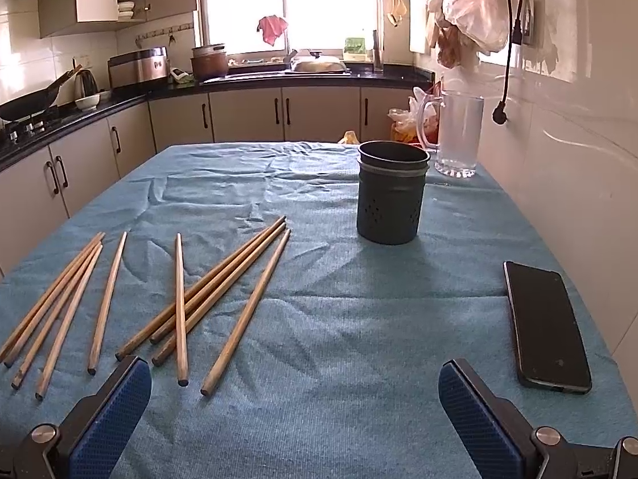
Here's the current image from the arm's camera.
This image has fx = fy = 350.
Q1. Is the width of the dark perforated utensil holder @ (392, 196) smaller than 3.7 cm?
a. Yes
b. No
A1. b.

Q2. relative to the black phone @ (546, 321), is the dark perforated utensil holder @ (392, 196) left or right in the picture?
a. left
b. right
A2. a.

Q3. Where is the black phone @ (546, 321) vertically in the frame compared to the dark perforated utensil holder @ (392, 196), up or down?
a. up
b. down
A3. b.

